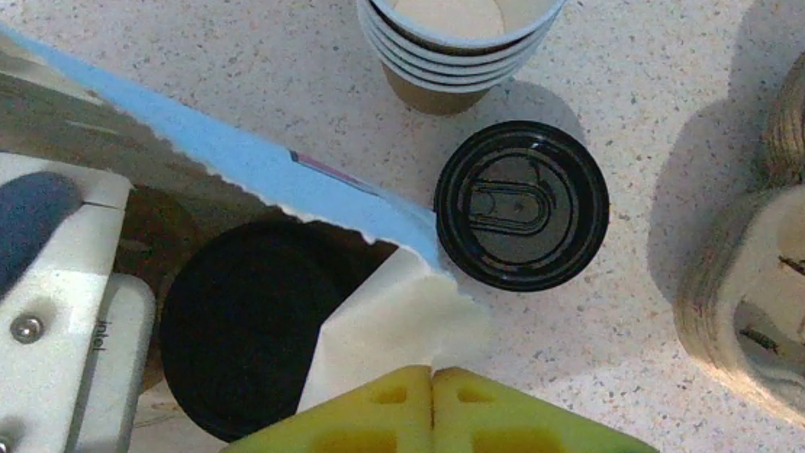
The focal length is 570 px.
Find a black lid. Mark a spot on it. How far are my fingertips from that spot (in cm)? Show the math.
Where the fingertips would meet: pixel (432, 395), depth ≈ 9.3 cm
Black lid: pixel (519, 193), depth ≈ 31.3 cm
Forward = object depth − fingertip depth = 31.3 − 9.3 = 22.0 cm
Right of the fingertips ≈ 5.1 cm
Down from the fingertips ≈ -2.9 cm
Distance = √(forward² + right² + down²) = √(22.0² + 5.1² + (-2.9)²) = 22.8 cm
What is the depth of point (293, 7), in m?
0.353
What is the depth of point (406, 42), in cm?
22.0
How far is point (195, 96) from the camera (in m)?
0.340
